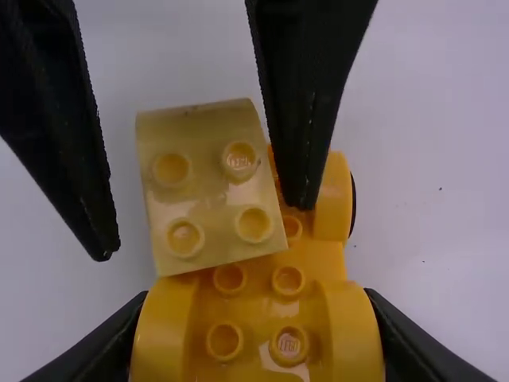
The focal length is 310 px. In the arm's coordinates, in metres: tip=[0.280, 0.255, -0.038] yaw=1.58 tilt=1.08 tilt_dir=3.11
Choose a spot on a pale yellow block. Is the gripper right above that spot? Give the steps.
Pale yellow block: at (203, 208)
Where the gripper would land: (257, 309)
Error right in the picture ≈ -0.015 m
Error up in the picture ≈ 0.014 m
Picture right, in the arm's axes = (cos(yaw), sin(yaw)) = (cos(1.58), sin(1.58)) = (-0.009, 1.000)
Picture up, in the arm's axes = (-sin(yaw), cos(yaw)) = (-1.000, -0.009)
Move = error right * picture right + error up * picture up = -0.015 * (-0.009, 1.000) + 0.014 * (-1.000, -0.009) = (-0.014, -0.015) m
New position = tip + move = (0.280, 0.255) + (-0.014, -0.015) = (0.266, 0.240) m
Length of the move = sqrt((-0.014)^2 + (-0.015)^2) = 0.021 m
Lined up (within 0.02 m)? 0.021 >= 0.02, so no
